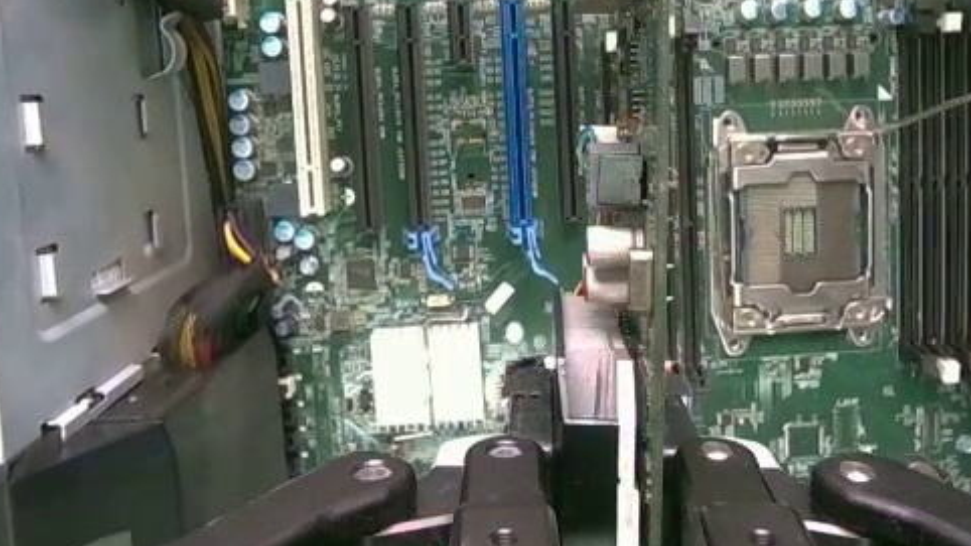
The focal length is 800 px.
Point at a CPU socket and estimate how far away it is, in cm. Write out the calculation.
Location: (798, 200)
Edge pixels: (795, 133), (800, 330)
Apparent size = sqrt((800 - 795)**2 + (330 - 133)**2) = 197 px
True size ~ 8.2 cm
Depth = focal length * true size / apparent size = 800 * 8.2 / 197 = 33.3 cm
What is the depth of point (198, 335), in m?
0.25
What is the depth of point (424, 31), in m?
0.31
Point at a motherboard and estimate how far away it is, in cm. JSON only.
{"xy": [462, 129], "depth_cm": 31.8}
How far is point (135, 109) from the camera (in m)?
0.25
